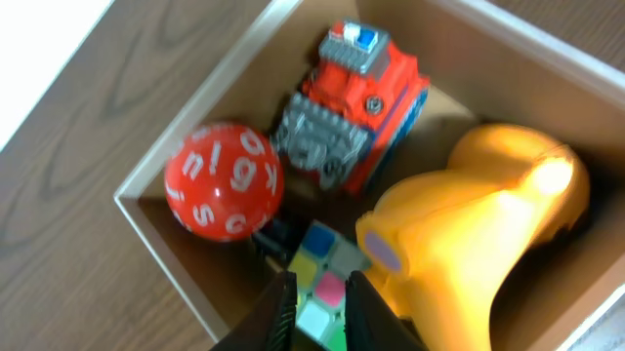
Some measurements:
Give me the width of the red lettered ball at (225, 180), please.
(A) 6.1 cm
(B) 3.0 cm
(A)

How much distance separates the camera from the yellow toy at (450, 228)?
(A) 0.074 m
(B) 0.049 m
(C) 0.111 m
(C)

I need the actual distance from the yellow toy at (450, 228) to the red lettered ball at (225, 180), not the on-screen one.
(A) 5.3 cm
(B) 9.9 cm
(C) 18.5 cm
(B)

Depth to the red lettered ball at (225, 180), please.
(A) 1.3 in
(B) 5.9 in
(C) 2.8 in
(B)

